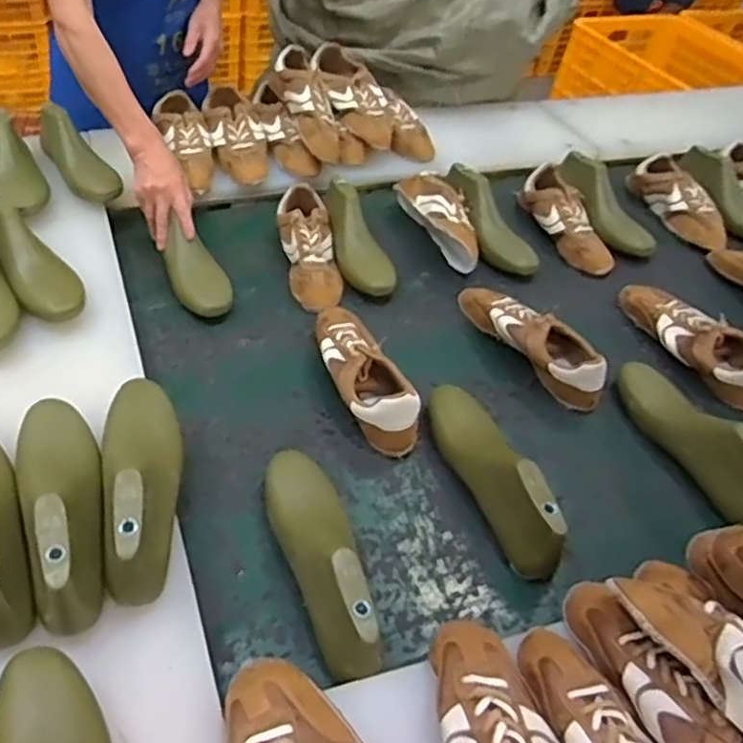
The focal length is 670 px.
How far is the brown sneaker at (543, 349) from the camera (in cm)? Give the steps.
Opposite edges: (466, 287), (597, 405)
Real size across the view ≈ 25.5 cm
Size in pixels = sqrt((597 - 466)^2 + (405 - 287)^2) = 176 px
Distance from the camera = focal length * real size / size in pixels = 670 * 25.5 / 176 = 97.1 cm
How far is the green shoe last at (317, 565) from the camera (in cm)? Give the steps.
Opposite edges: (280, 451), (371, 675)
Real size across the view ≈ 25.0 cm
Size in pixels = sqrt((371 - 280)^2 + (675 - 451)^2) = 242 px
Distance from the camera = focal length * real size / size in pixels = 670 * 25.0 / 242 = 69.2 cm
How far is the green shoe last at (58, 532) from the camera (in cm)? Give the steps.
Opposite edges: (55, 399), (63, 636)
Real size across the view ≈ 23.5 cm
Size in pixels = sqrt((63 - 55)^2 + (636 - 399)^2) = 237 px
Distance from the camera = focal length * real size / size in pixels = 670 * 23.5 / 237 = 66.4 cm
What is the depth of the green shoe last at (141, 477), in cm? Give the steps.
Opposite edges: (141, 378), (141, 604)
Real size across the view ≈ 23.4 cm
Size in pixels = 604 - 378 = 226 px
Distance from the camera = focal length * real size / size in pixels = 670 * 23.4 / 226 = 69.4 cm
